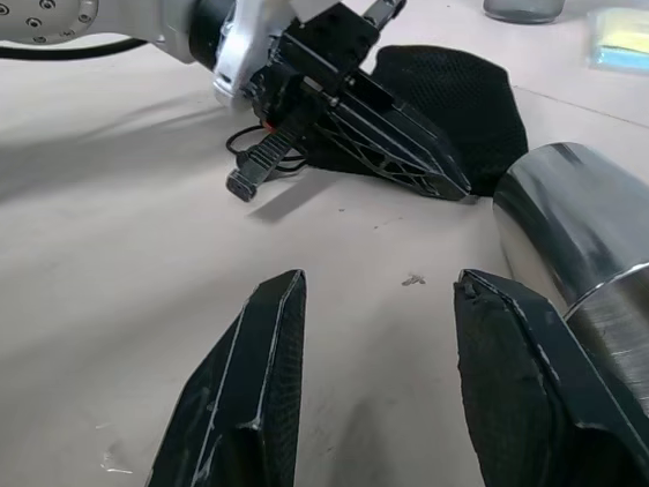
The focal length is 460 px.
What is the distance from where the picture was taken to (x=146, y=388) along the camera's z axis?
136 millimetres

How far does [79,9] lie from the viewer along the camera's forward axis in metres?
0.20

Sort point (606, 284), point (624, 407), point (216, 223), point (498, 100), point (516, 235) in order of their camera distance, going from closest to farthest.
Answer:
1. point (624, 407)
2. point (606, 284)
3. point (516, 235)
4. point (216, 223)
5. point (498, 100)

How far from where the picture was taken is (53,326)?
6.09 inches

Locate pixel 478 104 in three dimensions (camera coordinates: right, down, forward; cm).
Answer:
(8.8, -7.9, 25.6)

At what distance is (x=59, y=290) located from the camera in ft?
0.55

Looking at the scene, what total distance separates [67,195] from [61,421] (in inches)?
4.90

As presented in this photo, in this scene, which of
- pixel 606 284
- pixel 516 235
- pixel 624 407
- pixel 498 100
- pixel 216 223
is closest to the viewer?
pixel 624 407

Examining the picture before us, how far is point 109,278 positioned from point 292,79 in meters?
0.11

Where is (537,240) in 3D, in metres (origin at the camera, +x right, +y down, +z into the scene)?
(0.067, -0.001, 0.141)

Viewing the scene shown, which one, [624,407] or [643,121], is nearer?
[624,407]

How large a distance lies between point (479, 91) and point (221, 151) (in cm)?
15.6

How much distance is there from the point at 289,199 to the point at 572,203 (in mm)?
118

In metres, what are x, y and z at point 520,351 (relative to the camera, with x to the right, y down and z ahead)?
(0.029, 0.016, 0.066)

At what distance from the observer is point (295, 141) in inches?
8.15

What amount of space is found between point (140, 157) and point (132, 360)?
0.442ft

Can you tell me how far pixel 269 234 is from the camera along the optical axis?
0.19 meters

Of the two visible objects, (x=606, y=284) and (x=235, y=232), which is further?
(x=235, y=232)

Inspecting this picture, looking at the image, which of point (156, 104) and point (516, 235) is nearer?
point (516, 235)

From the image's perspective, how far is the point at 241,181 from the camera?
7.75 inches

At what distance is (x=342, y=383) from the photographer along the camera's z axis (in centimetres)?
13.4

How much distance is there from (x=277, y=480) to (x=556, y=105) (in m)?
0.30

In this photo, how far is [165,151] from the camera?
0.25 metres
